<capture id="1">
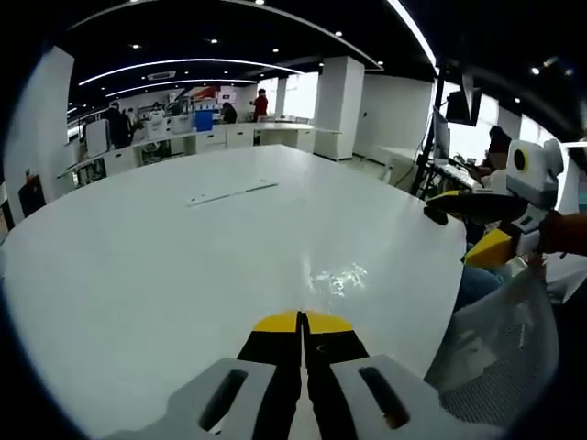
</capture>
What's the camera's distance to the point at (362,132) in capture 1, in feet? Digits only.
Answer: 14.7
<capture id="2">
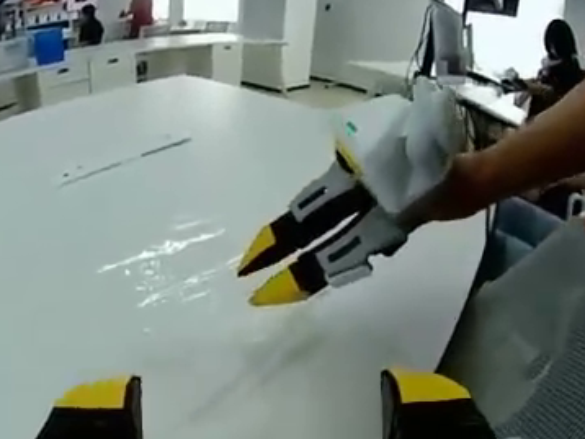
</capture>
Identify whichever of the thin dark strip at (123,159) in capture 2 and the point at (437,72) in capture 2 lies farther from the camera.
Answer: point at (437,72) in capture 2
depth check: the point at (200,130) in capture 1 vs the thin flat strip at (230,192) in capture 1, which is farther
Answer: point at (200,130) in capture 1
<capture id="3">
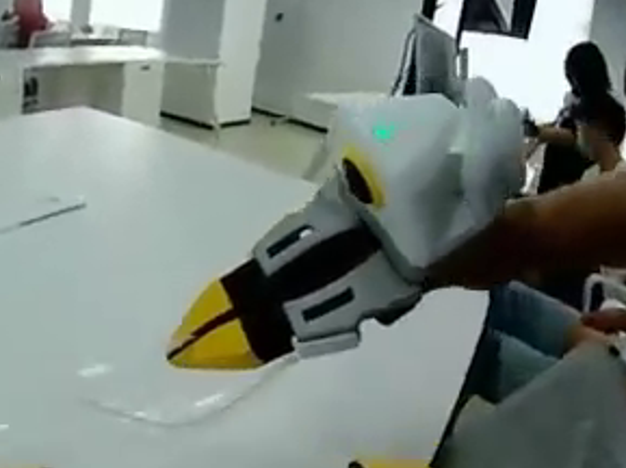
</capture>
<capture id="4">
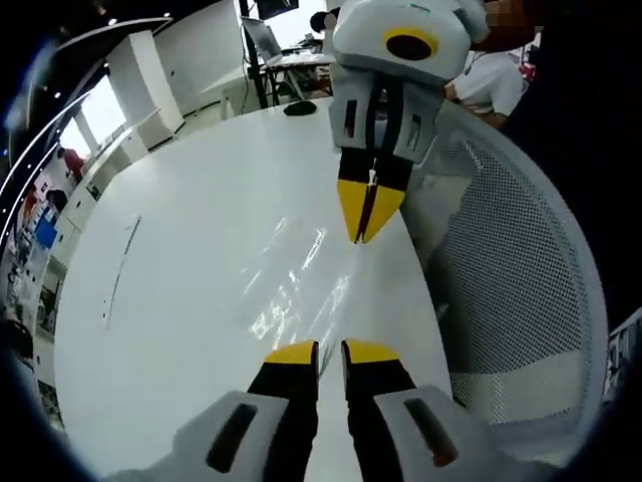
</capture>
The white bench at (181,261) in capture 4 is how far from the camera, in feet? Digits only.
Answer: 1.0
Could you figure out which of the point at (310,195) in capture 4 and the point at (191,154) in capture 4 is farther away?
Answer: point at (191,154) in capture 4
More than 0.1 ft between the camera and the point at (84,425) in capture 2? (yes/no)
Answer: Yes
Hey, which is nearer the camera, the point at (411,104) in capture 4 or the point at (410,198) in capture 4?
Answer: point at (411,104) in capture 4
